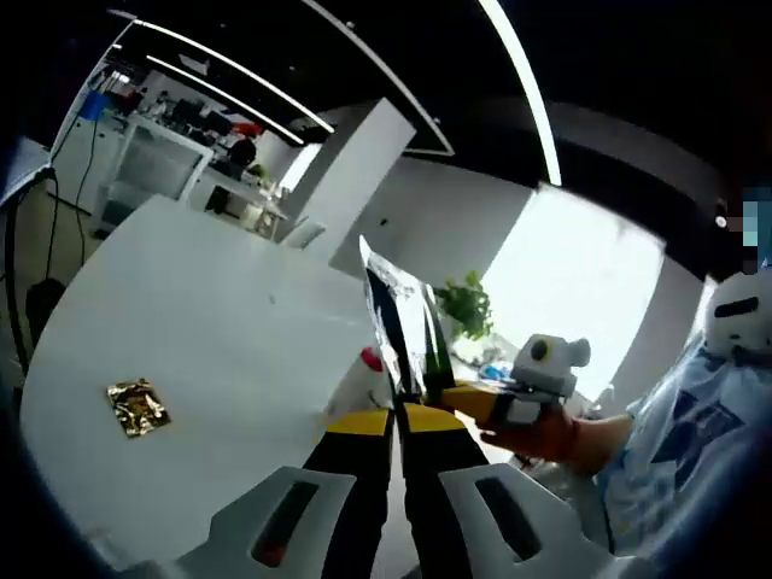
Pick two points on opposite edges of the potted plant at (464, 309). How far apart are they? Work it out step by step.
Physical size ≈ 28.5 cm
Endpoints: (459, 284), (472, 340)
Size in pixels = √((472 − 459)² + (340 − 284)²) = 57 px
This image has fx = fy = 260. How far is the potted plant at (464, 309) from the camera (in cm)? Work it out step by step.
Depth = focal length × physical size / size in pixels = 260 × 28.5 / 57 = 130.0 cm
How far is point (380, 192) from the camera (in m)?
3.887
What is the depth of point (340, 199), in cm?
293.5
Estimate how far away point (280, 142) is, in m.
4.454
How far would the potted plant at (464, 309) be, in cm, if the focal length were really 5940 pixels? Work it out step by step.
Depth = focal length × physical size / size in pixels = 5940 × 28.5 / 57 = 2970.0 cm
